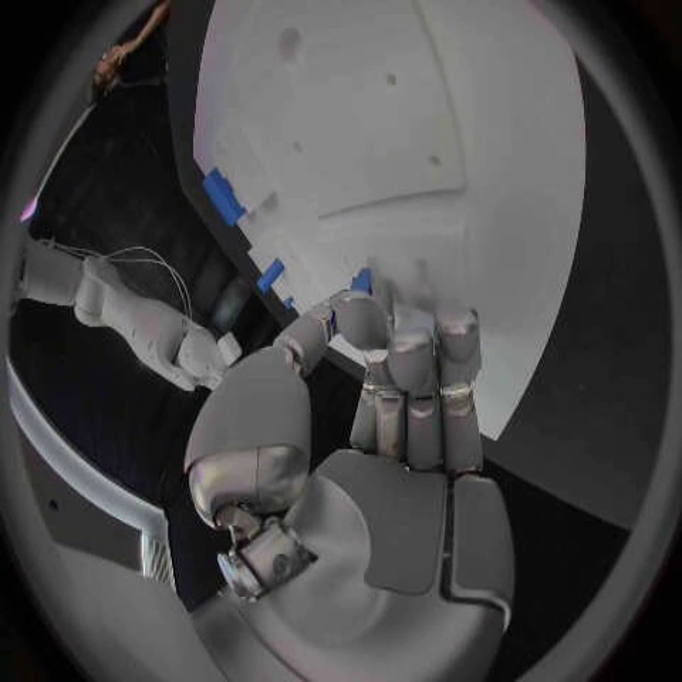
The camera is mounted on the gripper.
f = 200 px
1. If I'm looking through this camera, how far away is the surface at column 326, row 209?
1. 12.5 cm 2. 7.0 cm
1.
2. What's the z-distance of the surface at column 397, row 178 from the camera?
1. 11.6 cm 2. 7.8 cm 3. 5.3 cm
2.
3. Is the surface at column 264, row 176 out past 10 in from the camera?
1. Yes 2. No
2.
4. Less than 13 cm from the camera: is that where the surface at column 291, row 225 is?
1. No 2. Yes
1.
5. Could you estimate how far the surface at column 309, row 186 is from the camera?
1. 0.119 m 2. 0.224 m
1.
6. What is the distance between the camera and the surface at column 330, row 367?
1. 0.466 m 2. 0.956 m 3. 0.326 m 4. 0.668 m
2.
